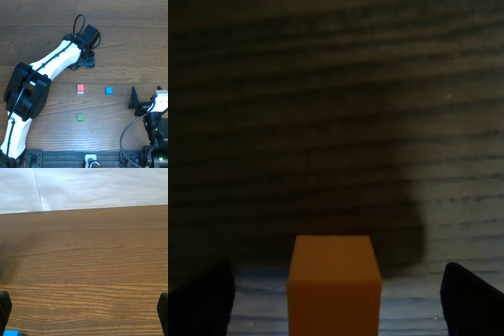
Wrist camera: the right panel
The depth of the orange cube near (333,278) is 83 millimeters.
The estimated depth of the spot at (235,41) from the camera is 93 millimeters.
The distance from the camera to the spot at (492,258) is 115 millimeters.
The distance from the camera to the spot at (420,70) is 98 millimeters.
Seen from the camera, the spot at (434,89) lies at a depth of 99 millimeters.
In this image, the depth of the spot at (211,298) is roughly 83 millimeters.
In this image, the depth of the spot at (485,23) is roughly 95 millimeters.
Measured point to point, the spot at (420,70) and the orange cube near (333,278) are 70 millimeters apart.
